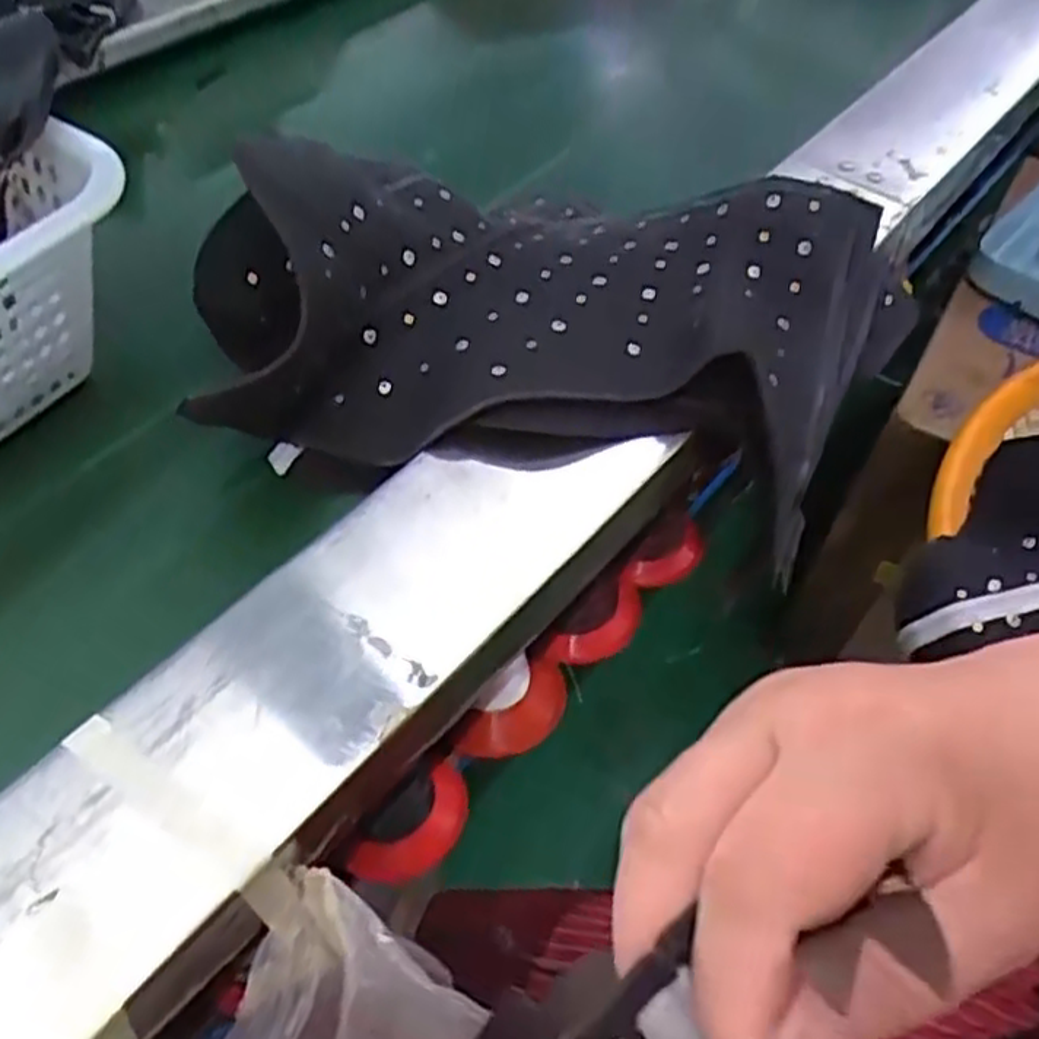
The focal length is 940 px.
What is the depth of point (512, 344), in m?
0.424
